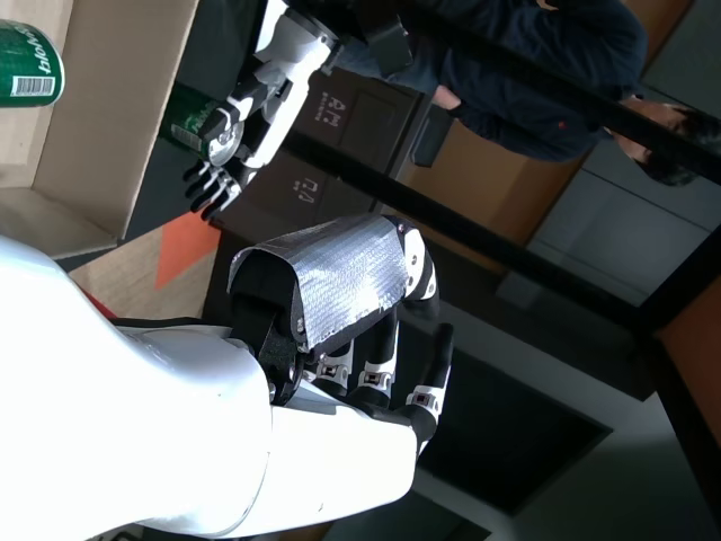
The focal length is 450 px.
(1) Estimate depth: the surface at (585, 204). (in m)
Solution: Relative to the camera, the surface at (585, 204) sits at a depth of 2.026 m.
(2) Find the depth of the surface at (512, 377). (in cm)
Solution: The range from the camera to the surface at (512, 377) is 227.8 cm.
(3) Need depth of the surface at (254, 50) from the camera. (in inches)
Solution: The surface at (254, 50) appears at a camera distance of 23.7 in.
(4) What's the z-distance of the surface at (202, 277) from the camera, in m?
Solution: The surface at (202, 277) is at a depth of 3.063 m.
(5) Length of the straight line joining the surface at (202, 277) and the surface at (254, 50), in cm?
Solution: The surface at (202, 277) and the surface at (254, 50) are 266.6 cm apart.
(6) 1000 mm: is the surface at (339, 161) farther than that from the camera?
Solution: No
